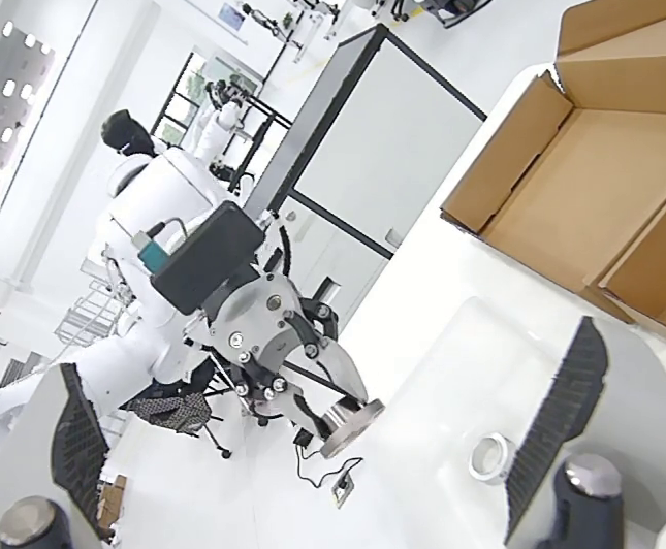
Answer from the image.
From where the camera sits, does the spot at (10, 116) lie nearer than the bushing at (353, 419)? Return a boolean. false
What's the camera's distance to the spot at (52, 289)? 532.0 centimeters
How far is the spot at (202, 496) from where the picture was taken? 315.2 centimeters
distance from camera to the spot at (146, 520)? 370.5 centimeters
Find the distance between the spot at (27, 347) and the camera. 547.7 centimeters
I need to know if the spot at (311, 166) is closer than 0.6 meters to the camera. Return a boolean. false
